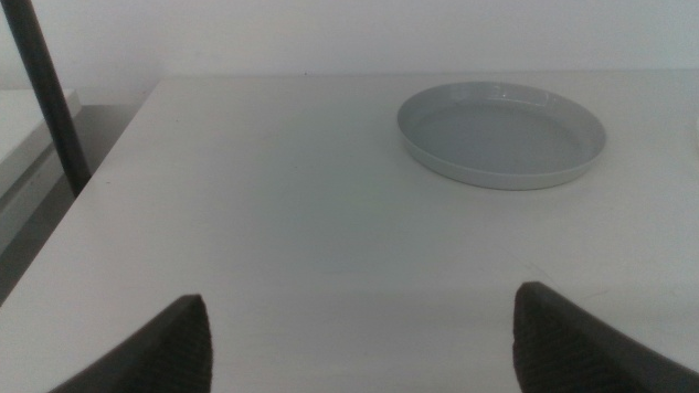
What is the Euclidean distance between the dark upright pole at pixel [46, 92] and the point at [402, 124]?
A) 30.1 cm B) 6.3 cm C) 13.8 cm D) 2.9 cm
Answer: A
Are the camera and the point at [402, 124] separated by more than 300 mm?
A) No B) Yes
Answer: B
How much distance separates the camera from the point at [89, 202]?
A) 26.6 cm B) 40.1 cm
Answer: B
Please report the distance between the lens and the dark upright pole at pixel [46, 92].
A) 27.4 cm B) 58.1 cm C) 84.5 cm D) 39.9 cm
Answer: D
